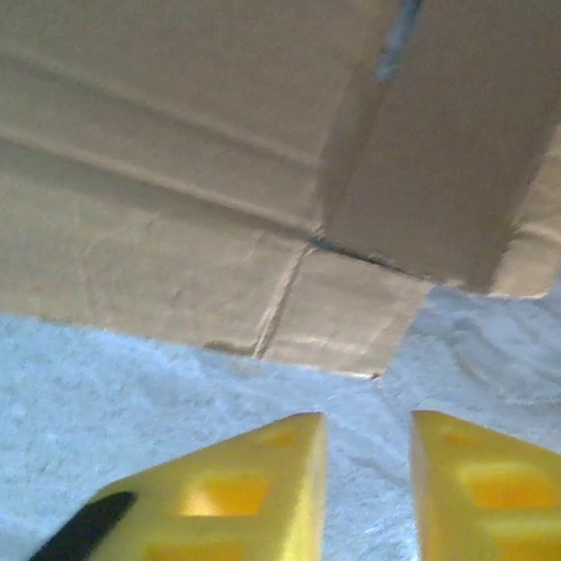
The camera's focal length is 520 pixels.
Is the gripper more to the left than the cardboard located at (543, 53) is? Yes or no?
yes

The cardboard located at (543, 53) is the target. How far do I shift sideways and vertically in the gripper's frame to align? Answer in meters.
0.058 meters to the right, 0.056 meters up

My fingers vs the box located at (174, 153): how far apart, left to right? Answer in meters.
0.052 meters to the left

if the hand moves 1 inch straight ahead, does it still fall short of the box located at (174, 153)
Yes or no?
yes

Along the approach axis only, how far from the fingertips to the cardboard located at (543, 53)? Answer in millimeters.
approximately 112 millimeters

